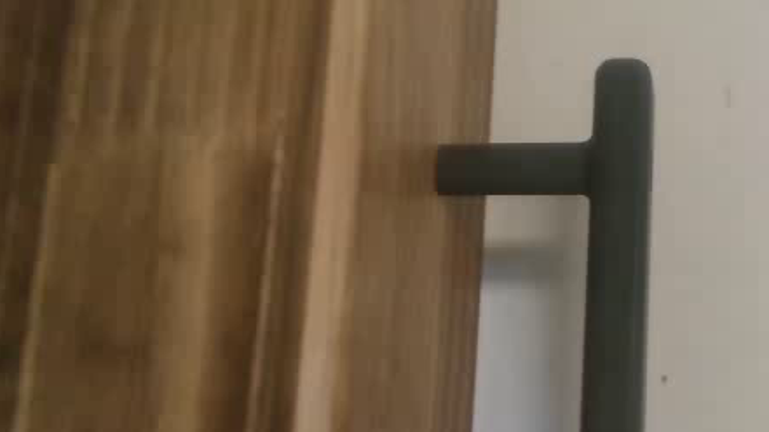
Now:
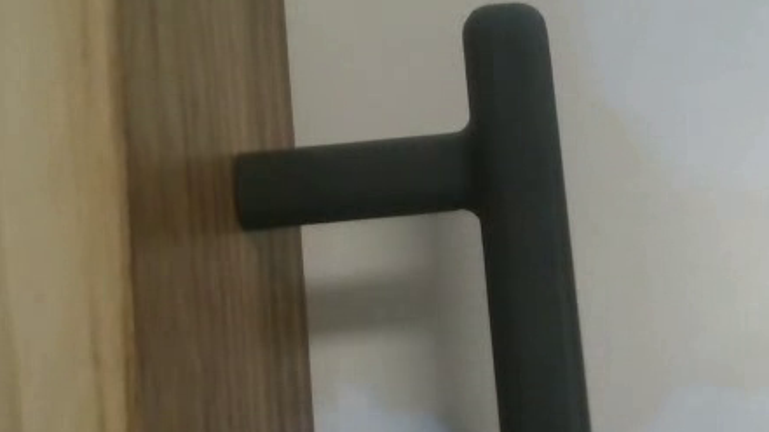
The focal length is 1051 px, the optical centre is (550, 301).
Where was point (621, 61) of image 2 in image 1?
out of view
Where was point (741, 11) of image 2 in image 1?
out of view
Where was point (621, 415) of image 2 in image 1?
out of view
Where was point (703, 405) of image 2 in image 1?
out of view
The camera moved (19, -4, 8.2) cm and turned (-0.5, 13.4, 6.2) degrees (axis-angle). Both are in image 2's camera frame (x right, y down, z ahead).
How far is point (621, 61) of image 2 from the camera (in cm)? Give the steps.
In image 1: out of view, so can't triangulate
Depth by eye ≈ 26.1 cm
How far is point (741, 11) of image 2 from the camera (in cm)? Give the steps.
In image 1: out of view, so can't triangulate
Depth by eye ≈ 26.4 cm
